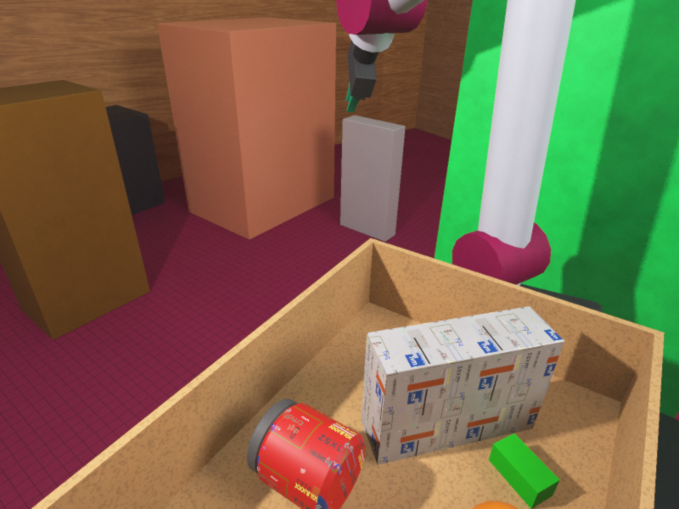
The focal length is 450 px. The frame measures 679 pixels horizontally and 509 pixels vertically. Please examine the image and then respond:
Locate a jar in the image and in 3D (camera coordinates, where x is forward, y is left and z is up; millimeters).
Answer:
(305,455), at (429, 32, -190)

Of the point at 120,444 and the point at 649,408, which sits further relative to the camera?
the point at 649,408

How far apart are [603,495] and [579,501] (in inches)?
1.19

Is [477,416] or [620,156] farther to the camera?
[620,156]

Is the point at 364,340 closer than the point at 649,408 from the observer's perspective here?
No

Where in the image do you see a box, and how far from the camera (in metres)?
[455,381], 0.471 metres

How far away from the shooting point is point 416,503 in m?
0.475

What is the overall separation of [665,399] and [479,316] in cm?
61.3

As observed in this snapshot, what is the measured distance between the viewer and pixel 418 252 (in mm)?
2675

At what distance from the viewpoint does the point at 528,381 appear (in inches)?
19.84

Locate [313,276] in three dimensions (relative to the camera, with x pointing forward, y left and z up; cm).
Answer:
(243.2, 13.9, -12.0)

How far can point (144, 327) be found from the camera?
2.055 metres

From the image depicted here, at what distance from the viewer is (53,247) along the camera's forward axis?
1838 millimetres

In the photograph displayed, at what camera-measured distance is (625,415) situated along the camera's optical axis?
0.534m

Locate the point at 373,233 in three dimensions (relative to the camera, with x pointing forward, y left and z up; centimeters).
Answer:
(280.2, -21.2, 12.8)

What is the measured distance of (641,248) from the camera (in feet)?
2.579

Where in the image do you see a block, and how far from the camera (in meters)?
(523, 470), 0.478 meters

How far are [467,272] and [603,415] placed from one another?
245 mm

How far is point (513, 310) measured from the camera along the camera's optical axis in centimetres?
52.6

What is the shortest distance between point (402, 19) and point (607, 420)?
639 millimetres
